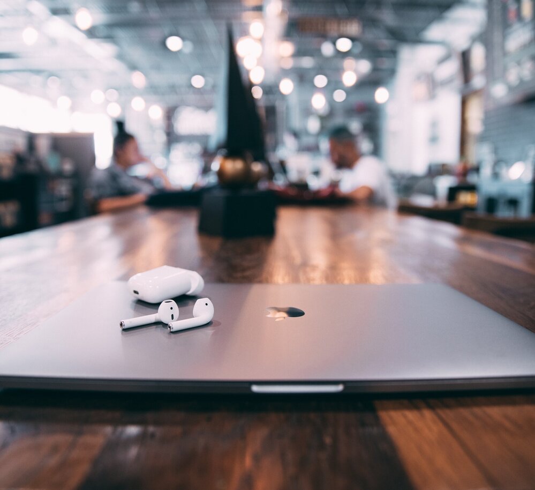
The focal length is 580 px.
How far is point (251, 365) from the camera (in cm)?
64.3
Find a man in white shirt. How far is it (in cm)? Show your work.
Pixel: (359, 171)
Edges: (331, 130), (389, 206)
Span in pixels = √((389 - 331)² + (206 - 130)²) = 96 px
Actual span ≈ 46.7 cm
Distance = focal length · actual span / span in pixels = 580 · 46.7 / 96 = 282.1 cm
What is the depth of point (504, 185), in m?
3.71
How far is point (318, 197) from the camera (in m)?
2.27
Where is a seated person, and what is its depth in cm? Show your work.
Pixel: (119, 179)
Edges: (105, 211), (137, 142)
Span in pixels = √((137 - 105)² + (211 - 142)²) = 76 px
Actual span ≈ 40.0 cm
Distance = focal length · actual span / span in pixels = 580 · 40.0 / 76 = 305.3 cm
